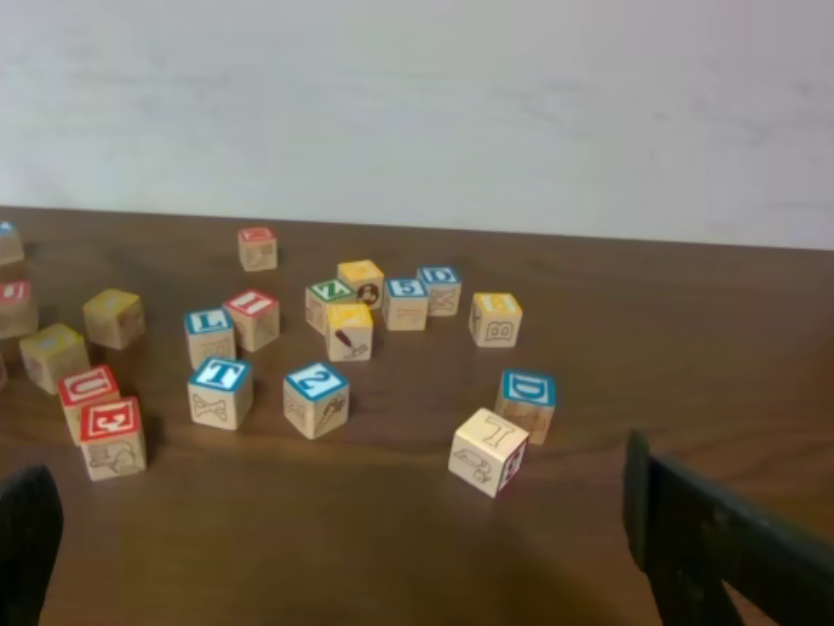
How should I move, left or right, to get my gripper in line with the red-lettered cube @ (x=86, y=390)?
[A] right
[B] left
B
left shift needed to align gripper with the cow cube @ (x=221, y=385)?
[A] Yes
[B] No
A
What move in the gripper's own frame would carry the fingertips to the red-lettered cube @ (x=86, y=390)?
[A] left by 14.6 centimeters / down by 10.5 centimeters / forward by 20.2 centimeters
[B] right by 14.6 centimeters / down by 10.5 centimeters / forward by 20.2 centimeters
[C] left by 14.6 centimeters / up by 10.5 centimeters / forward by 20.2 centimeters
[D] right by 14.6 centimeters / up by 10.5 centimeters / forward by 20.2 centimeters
A
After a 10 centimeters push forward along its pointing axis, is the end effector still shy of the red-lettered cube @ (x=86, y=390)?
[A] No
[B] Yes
B
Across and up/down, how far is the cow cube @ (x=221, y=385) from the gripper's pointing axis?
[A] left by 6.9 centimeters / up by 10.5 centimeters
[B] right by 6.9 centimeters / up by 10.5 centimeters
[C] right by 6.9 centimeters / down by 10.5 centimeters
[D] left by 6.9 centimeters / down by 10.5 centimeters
D
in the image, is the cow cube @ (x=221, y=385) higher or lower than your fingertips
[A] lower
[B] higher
B
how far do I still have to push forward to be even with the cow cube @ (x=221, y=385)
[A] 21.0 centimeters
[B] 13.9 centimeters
A
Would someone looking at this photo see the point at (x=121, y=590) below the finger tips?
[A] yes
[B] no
A
